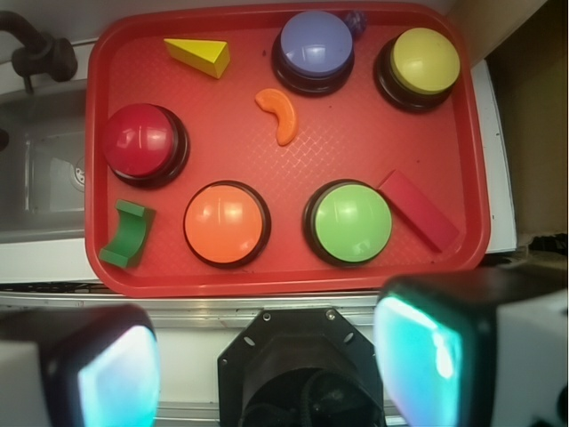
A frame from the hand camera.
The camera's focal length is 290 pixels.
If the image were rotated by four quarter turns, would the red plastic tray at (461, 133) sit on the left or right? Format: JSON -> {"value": "right"}
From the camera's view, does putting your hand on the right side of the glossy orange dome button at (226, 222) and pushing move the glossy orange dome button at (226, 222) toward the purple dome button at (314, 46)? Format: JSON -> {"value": "no"}
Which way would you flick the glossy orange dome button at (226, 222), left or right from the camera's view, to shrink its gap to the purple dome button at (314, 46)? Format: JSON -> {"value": "right"}
